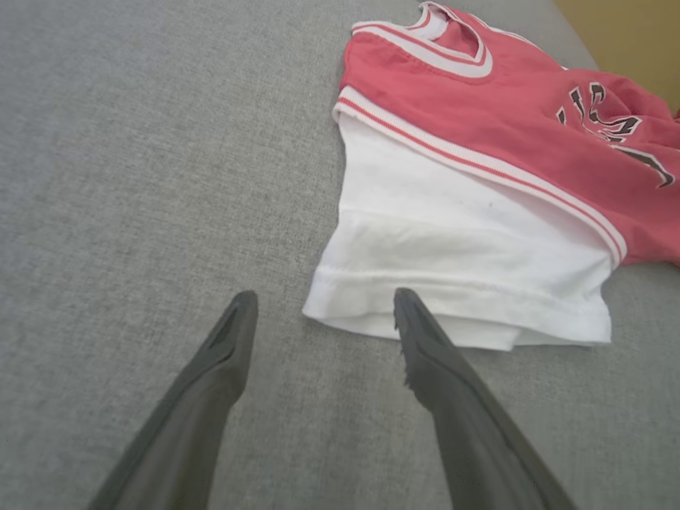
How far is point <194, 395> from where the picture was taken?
0.067 m.

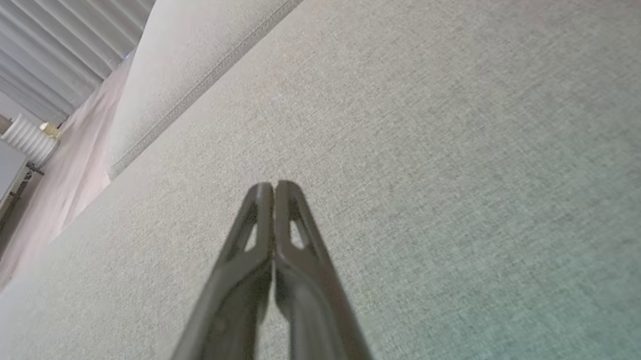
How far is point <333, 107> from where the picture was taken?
0.249 m.

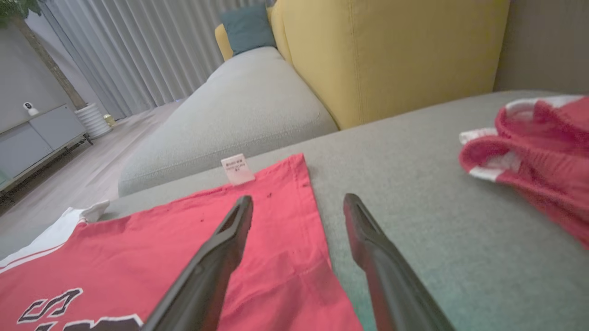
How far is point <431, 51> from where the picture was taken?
0.381 m.

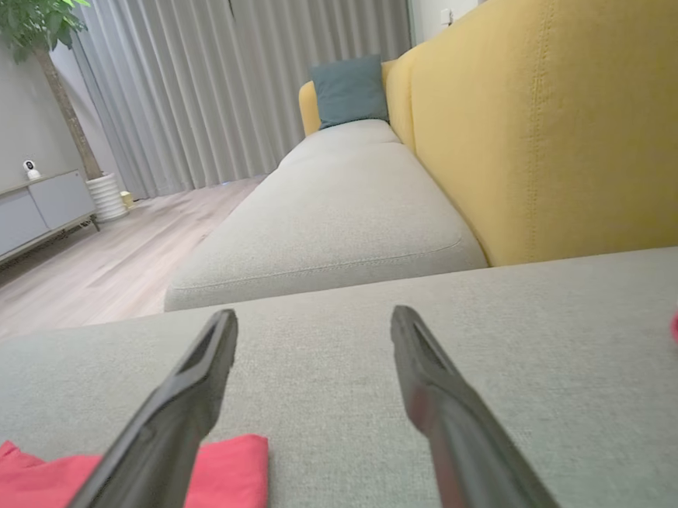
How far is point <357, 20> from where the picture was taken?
3.348 m.

